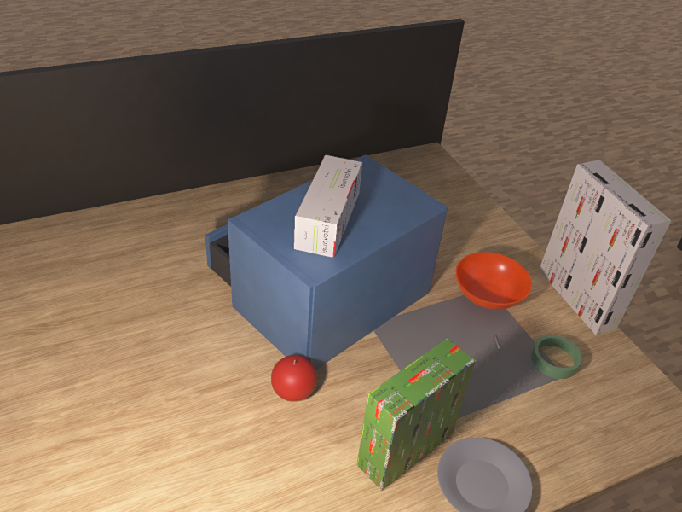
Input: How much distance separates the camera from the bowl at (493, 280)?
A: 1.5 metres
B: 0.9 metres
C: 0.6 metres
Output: A
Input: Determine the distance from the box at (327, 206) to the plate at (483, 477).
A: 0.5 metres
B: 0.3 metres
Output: A
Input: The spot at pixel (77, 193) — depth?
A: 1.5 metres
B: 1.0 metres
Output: A
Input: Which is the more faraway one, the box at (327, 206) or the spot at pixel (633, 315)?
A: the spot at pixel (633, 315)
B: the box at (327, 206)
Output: A
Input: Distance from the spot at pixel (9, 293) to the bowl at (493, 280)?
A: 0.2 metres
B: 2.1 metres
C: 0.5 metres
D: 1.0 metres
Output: D
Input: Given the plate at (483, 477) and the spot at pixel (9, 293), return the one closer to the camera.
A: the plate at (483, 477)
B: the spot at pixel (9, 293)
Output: A
